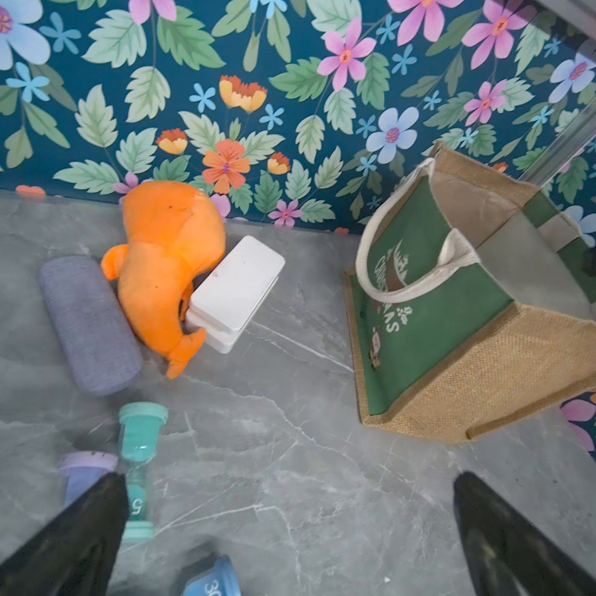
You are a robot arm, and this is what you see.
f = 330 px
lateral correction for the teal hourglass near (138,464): Left: 0.141 meters
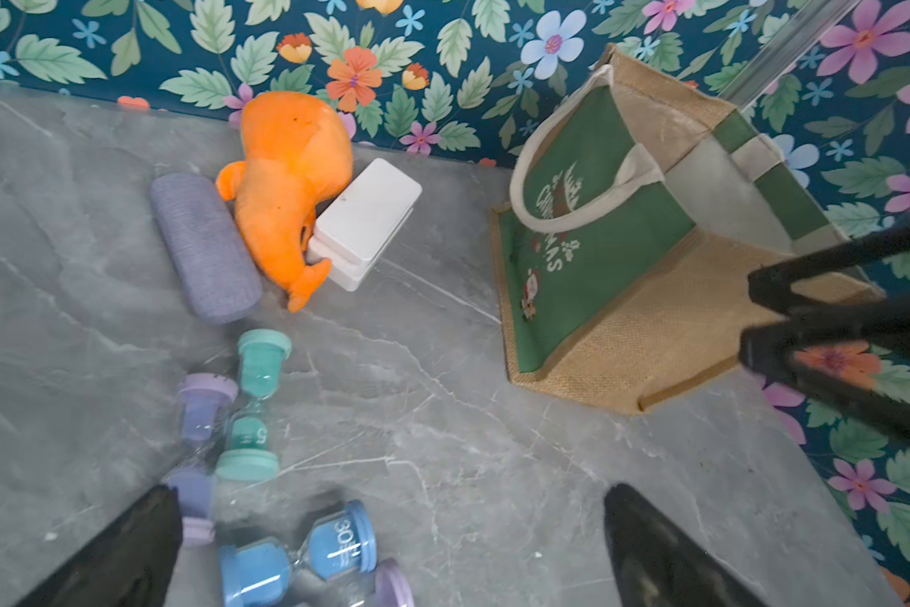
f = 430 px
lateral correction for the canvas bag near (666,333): Right: 0.230 meters
